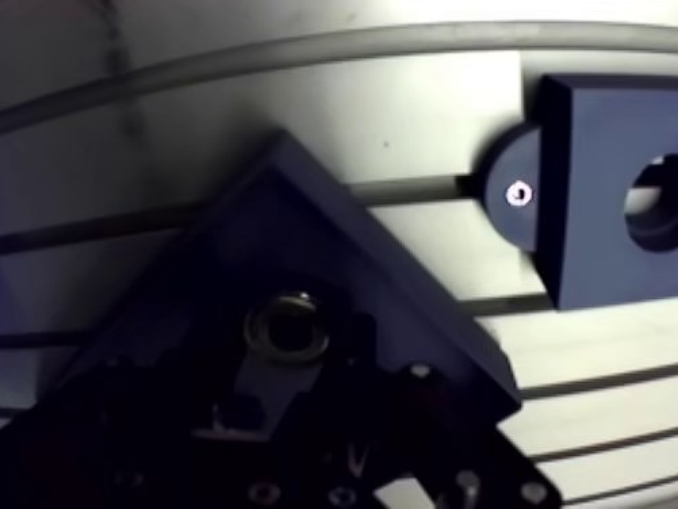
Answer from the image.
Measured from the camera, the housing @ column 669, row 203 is 15.7 centimeters away.
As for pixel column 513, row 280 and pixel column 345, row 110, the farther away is pixel column 513, row 280.
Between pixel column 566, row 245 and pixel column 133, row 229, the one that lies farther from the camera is pixel column 133, row 229.
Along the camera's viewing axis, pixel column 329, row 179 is 15.8 centimeters out.
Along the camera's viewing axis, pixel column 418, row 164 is 16.4 centimeters out.
